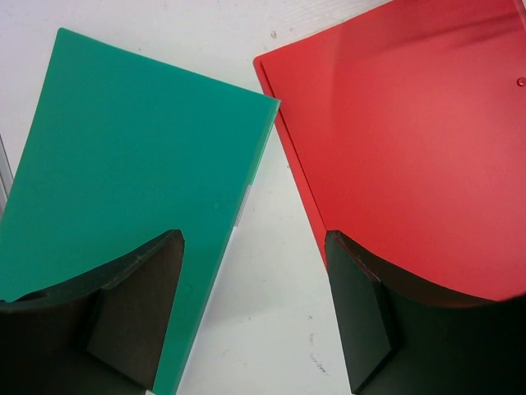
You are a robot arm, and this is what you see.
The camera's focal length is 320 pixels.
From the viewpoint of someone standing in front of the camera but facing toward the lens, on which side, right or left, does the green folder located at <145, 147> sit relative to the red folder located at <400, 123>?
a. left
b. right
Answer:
b. right
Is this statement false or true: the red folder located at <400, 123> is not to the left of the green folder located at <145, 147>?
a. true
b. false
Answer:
a. true
